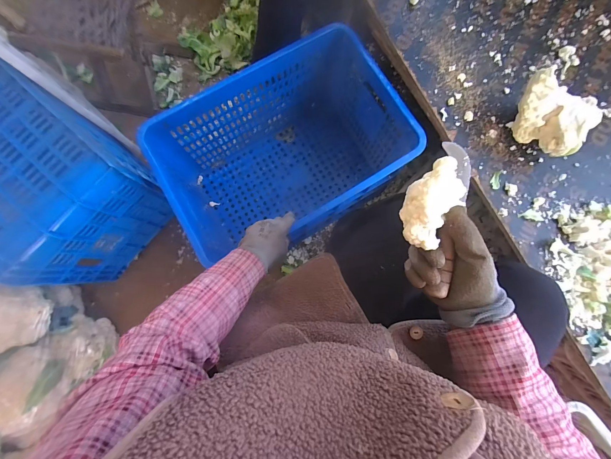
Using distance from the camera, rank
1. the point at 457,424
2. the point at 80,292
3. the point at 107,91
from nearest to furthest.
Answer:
the point at 457,424 < the point at 80,292 < the point at 107,91

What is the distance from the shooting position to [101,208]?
0.577 meters

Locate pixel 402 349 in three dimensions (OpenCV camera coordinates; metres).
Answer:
(0.124, 0.155, 0.364)

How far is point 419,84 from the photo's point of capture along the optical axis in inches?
22.21

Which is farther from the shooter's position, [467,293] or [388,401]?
[467,293]

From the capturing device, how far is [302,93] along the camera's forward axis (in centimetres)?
77.2

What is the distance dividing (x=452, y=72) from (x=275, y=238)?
0.488m

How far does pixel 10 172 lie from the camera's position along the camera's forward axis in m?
0.524

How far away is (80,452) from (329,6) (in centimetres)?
87.4

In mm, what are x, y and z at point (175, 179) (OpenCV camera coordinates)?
(-301, -116, 657)

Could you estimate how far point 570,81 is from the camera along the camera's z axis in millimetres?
574

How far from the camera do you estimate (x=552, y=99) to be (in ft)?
1.573

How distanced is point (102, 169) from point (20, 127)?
0.179 meters

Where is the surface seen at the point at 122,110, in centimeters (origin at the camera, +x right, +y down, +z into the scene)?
(-61.0, -39.6, 94.5)

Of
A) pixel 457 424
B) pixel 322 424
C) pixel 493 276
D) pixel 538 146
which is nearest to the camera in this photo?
pixel 457 424

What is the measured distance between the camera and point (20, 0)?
813 millimetres

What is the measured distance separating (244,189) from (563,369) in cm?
89.5

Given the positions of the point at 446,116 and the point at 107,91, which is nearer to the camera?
the point at 446,116

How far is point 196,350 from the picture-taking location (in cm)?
33.5

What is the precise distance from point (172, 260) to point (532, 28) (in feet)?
3.399

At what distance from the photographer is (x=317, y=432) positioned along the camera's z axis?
0.595 feet
